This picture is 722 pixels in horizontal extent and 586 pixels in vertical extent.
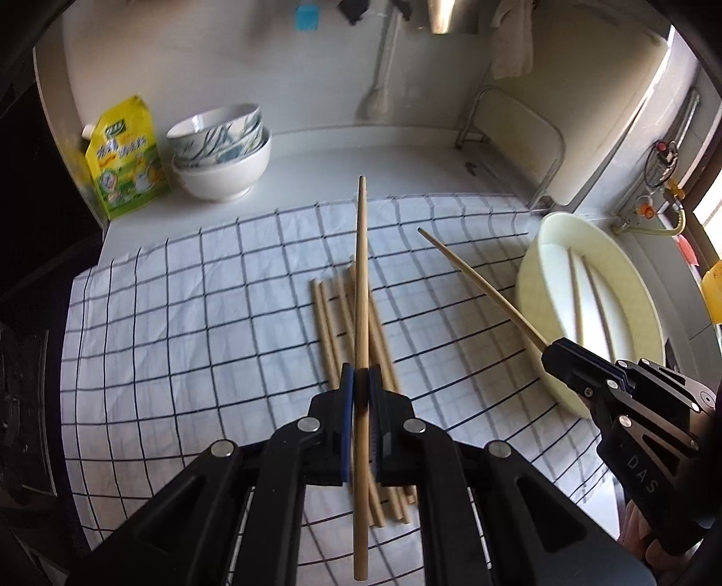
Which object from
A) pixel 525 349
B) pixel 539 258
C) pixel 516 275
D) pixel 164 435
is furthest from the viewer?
pixel 516 275

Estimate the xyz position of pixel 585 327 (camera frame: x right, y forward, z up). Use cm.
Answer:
(29.3, 26.9, -3.2)

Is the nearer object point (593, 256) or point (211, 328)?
point (211, 328)

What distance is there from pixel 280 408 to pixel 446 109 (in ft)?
1.772

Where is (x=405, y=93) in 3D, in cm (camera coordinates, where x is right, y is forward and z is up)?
(7.7, 36.2, 34.9)

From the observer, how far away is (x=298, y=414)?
0.215 m

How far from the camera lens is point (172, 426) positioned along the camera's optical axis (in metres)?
0.189

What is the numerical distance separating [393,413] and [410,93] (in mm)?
483

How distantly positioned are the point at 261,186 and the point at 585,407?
1.588 ft

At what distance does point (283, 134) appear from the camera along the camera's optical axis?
36.6 centimetres

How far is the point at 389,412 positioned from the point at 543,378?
0.246 metres

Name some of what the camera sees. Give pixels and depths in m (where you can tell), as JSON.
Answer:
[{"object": "checked cloth", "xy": [181, 315], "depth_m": 0.242}, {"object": "white bowl", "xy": [226, 176], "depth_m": 0.266}, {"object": "single chopstick", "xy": [361, 288]}, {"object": "yellow refill pouch", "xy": [124, 157]}]

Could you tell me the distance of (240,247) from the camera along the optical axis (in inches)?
11.14

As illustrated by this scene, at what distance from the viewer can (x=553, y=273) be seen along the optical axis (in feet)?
1.000

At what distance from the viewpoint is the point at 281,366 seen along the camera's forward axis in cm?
23.4

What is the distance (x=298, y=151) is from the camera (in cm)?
39.8

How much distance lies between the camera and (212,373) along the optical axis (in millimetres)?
221

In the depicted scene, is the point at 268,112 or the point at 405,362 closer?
the point at 405,362
